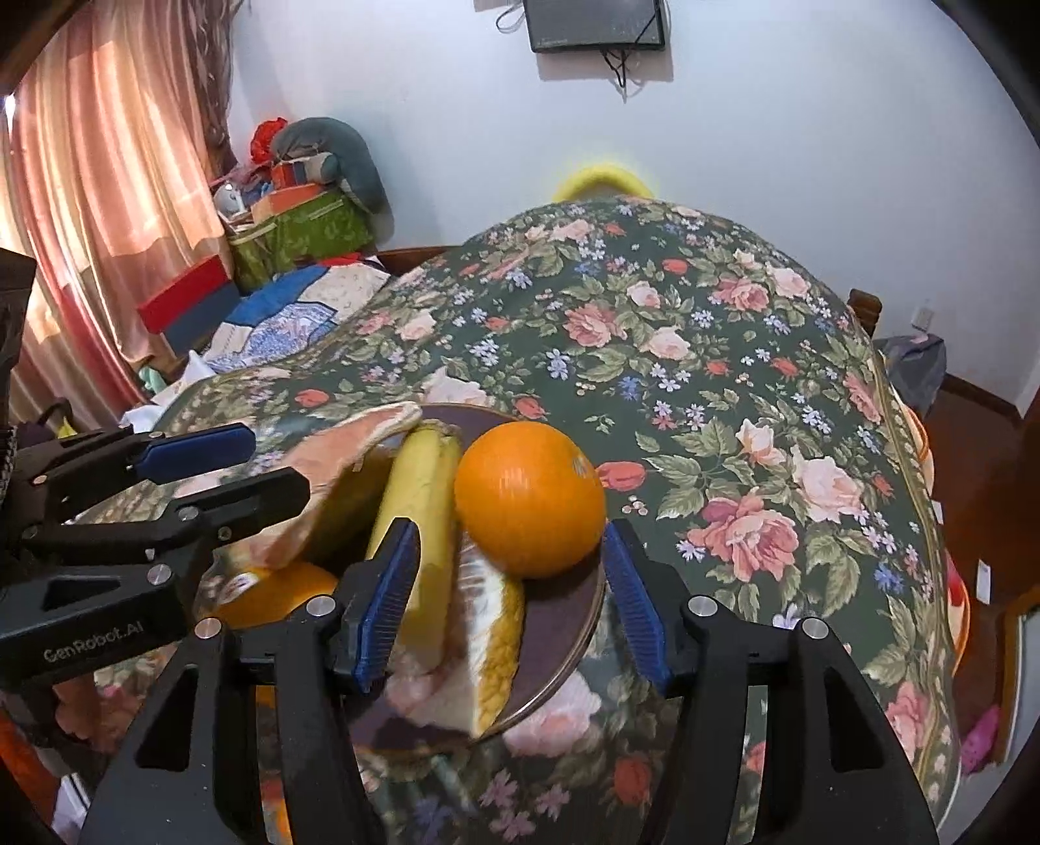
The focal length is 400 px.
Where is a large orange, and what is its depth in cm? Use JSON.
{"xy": [528, 494], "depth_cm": 13.9}
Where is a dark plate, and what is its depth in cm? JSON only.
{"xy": [561, 614], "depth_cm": 14.7}
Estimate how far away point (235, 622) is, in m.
0.111
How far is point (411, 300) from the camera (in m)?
0.474
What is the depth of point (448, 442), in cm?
18.2
